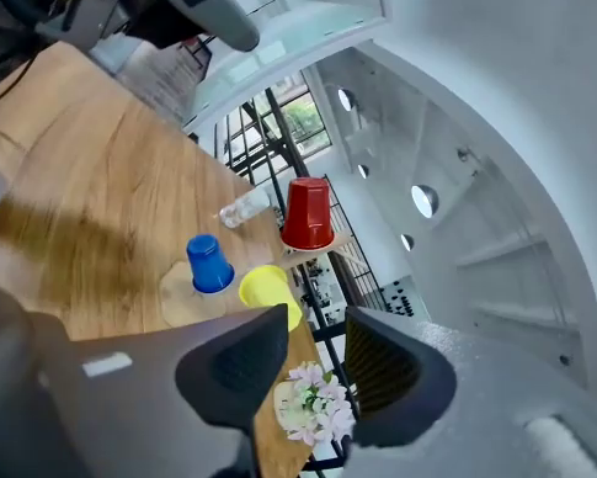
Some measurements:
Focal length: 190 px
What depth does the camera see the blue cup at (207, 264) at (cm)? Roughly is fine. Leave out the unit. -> 27
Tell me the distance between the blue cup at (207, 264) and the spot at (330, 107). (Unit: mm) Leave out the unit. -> 5517
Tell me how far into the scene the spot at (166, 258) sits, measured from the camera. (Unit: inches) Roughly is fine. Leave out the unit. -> 13
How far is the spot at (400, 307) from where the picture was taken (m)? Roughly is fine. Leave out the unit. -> 6.46
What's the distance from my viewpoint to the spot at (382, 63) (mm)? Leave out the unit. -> 1220
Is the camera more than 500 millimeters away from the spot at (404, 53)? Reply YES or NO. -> YES
